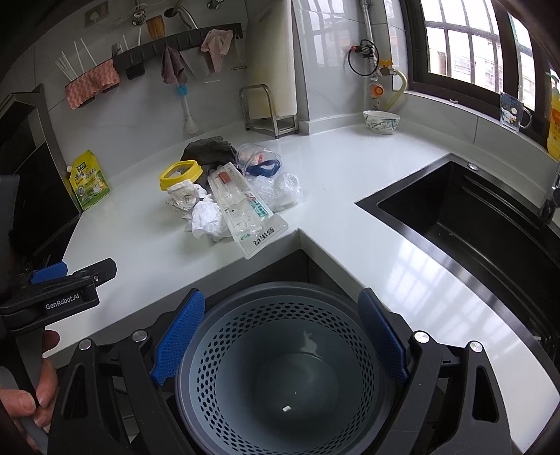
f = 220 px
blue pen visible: no
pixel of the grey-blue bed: grey-blue bed not visible
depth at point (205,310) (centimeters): 28.0
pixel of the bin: (280,370)
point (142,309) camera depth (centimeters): 20.9
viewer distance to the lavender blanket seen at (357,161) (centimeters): lavender blanket not found
